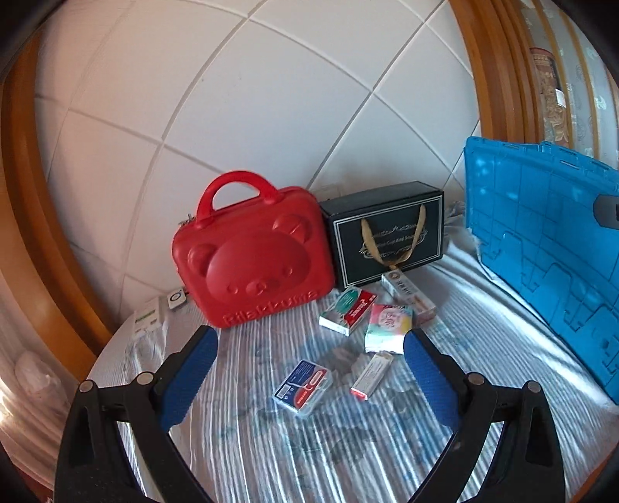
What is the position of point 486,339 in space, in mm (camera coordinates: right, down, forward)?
(308, 134, 308)

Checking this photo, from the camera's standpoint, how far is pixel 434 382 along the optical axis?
7.5 cm

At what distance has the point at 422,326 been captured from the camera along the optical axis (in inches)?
15.04

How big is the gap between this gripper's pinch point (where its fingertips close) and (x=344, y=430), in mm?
241

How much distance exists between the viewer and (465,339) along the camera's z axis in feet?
1.074

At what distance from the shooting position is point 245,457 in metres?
0.242

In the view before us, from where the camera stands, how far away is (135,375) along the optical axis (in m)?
0.391

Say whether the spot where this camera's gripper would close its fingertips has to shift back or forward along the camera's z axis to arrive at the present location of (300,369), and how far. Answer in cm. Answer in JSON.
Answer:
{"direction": "forward", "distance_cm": 20.5}

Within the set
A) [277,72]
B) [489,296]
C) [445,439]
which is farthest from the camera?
[277,72]

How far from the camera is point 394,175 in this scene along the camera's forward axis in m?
0.666

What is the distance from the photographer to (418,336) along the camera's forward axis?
0.098 meters

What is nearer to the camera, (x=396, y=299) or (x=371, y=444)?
(x=371, y=444)

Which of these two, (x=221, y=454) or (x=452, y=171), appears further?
(x=452, y=171)

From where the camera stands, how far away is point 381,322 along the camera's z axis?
0.360 meters

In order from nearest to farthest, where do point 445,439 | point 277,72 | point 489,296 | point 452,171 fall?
point 445,439 → point 489,296 → point 277,72 → point 452,171

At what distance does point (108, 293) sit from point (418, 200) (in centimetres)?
95.9

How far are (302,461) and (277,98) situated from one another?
72.7 centimetres

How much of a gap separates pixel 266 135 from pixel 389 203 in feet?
1.145

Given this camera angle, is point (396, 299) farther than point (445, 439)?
Yes

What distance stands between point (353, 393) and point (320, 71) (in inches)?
28.25

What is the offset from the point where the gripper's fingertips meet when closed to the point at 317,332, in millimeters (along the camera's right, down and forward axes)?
(18, 99, 302)

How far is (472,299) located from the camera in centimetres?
39.4

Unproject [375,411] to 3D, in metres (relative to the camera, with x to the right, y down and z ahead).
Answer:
(0.095, 0.210, 0.276)

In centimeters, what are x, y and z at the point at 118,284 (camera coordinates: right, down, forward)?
(-62.5, 7.4, 59.9)

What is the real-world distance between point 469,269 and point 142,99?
0.912 meters

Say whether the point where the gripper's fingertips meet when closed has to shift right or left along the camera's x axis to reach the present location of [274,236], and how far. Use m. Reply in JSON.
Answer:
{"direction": "left", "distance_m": 0.055}

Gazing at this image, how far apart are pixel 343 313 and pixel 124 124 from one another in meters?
0.718
